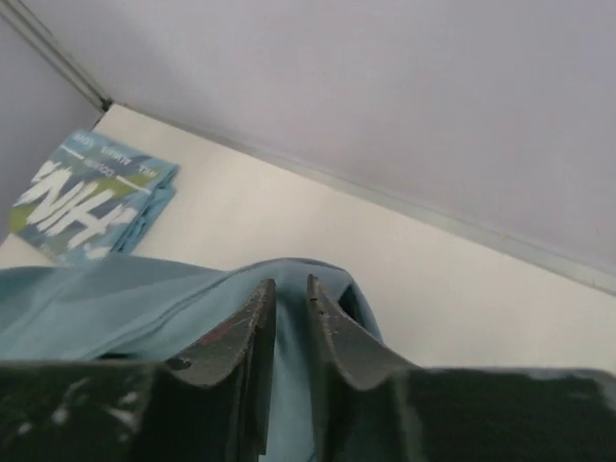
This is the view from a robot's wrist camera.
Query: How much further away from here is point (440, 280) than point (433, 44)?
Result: 184 mm
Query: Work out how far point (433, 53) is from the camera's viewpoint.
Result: 310 mm
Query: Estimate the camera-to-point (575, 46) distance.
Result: 251 mm
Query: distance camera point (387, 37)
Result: 318 mm
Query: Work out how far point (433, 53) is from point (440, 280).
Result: 272 mm
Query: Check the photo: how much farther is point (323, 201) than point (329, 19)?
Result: 237 mm
